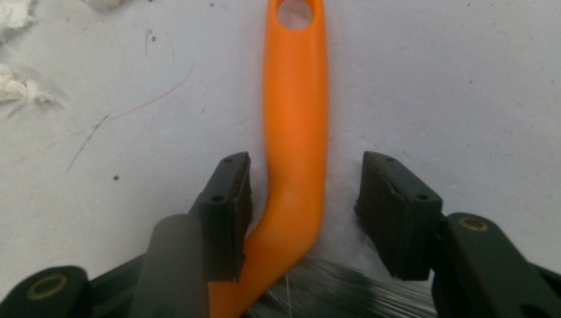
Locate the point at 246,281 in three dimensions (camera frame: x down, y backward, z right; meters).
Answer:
(0.036, -0.084, -0.010)

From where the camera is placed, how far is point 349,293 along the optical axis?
100 mm

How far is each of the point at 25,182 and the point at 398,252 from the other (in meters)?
0.139

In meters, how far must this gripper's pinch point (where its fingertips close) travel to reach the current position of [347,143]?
0.022

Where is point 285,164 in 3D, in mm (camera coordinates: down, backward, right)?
(2, -89, 2)

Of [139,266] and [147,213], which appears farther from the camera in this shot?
[147,213]

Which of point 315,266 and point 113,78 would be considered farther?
point 113,78

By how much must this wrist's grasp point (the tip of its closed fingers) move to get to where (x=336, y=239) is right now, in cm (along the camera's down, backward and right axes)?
(2.3, 0.7, 1.2)

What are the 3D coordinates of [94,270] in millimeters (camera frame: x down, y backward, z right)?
(42, -106, -69)

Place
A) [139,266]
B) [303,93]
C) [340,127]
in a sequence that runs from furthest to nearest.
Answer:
1. [340,127]
2. [303,93]
3. [139,266]

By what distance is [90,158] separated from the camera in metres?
0.116

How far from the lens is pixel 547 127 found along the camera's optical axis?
0.366 ft

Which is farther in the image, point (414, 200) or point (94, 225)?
point (94, 225)

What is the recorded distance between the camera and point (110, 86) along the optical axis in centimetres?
12.3

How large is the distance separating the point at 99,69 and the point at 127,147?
4.0 cm

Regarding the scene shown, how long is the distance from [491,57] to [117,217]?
16.5 cm

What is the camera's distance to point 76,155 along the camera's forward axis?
11.6 centimetres

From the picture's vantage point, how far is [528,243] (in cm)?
10.2

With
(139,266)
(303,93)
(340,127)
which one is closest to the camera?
(139,266)

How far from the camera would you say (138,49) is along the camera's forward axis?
0.127 m

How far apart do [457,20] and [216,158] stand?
11.9cm

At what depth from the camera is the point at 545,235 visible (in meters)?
0.103

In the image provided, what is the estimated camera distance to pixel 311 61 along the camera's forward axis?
96 mm

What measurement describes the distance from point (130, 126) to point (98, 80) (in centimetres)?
2.7

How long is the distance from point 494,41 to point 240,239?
0.432ft

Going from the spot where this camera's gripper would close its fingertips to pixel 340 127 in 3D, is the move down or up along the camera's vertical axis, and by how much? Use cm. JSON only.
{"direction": "up", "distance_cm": 1.9}

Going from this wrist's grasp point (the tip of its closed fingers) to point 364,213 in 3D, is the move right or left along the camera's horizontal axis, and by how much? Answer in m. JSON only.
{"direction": "right", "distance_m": 0.018}
